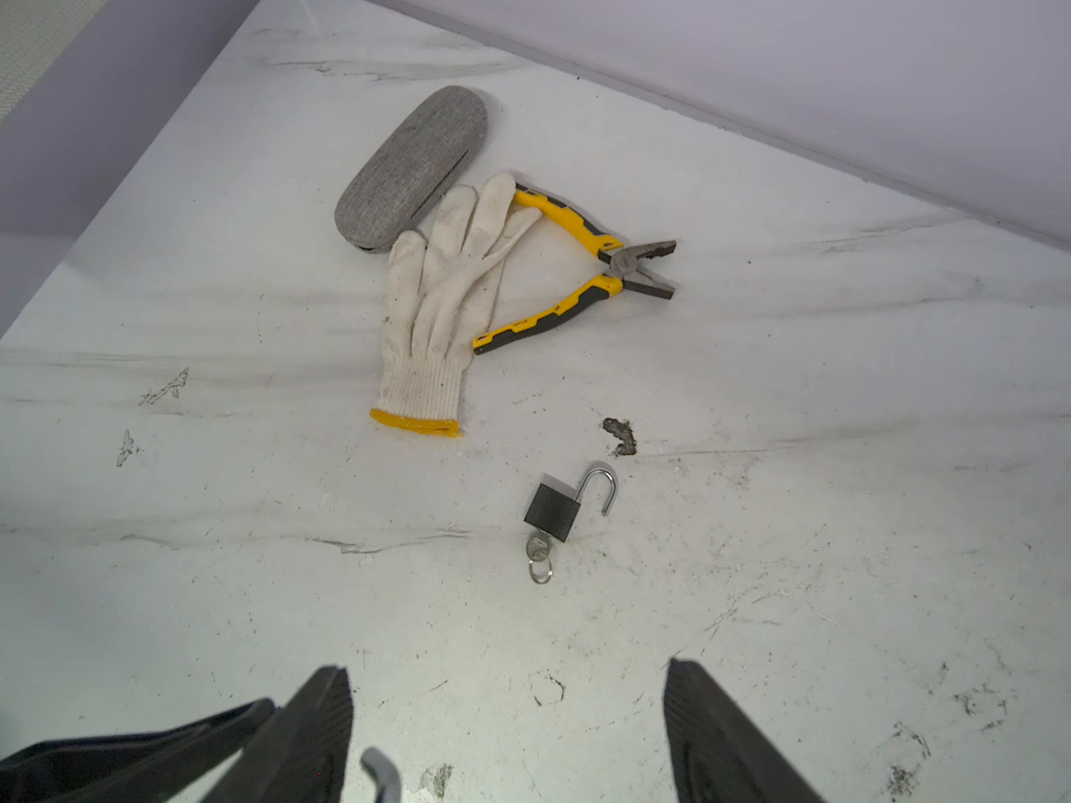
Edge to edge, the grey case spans 0.06 metres.
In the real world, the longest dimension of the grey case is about 0.16 metres.
